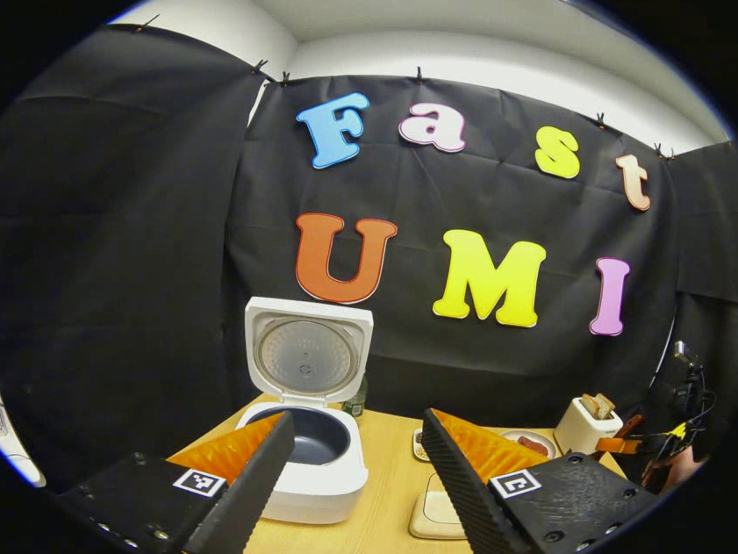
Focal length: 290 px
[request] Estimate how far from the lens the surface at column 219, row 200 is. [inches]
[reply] Roughly 30.7 in from the viewpoint.
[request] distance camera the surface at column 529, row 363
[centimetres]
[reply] I'd say 71.7 cm.
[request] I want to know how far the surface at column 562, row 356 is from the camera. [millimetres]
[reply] Estimated at 690 mm.
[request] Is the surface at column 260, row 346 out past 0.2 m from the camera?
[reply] Yes
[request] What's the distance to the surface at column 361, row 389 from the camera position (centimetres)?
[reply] 60.3 cm from the camera.
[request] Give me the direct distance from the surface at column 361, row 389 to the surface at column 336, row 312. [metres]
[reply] The distance is about 0.280 m.
